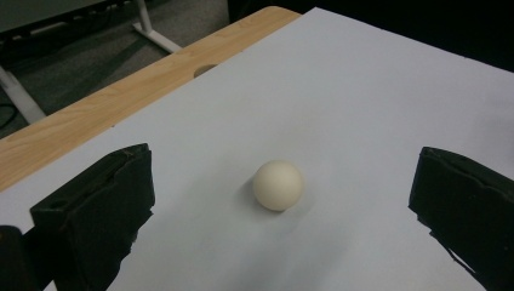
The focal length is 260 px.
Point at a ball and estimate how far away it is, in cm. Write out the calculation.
Location: (277, 184)
Endpoints: (254, 197), (301, 174)
Apparent size = √((301 - 254)² + (197 - 174)²) = 52 px
True size ≈ 4.0 cm
Distance from the camera = focal length · true size / apparent size = 260 · 4.0 / 52 = 20.0 cm
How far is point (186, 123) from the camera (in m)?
0.28
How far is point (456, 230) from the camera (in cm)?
6.3
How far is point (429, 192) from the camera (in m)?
0.07
